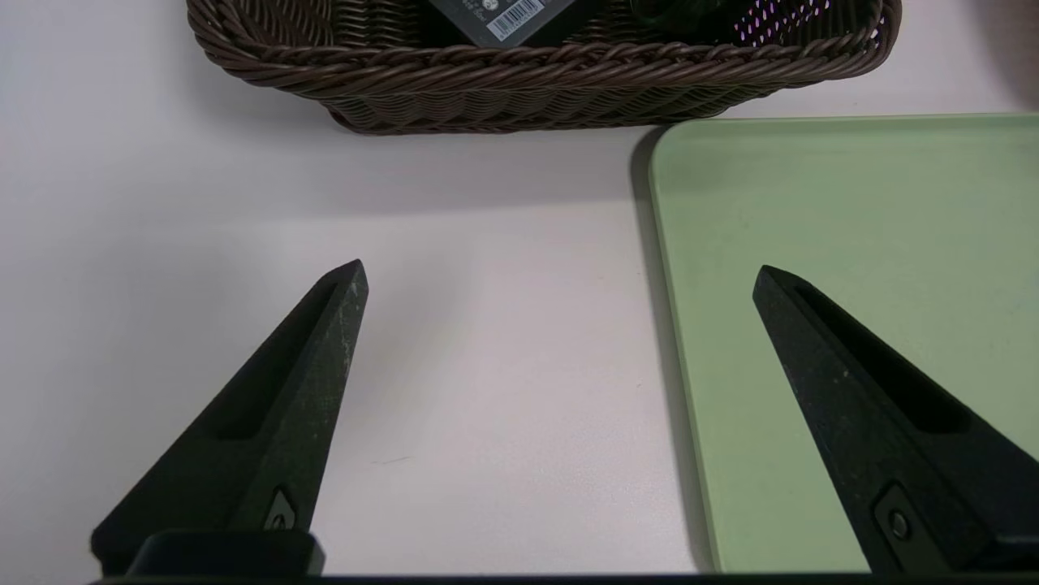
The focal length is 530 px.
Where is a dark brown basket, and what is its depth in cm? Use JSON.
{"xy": [536, 78], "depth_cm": 20.4}
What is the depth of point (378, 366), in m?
0.263
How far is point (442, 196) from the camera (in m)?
0.292
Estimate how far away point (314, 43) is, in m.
0.277
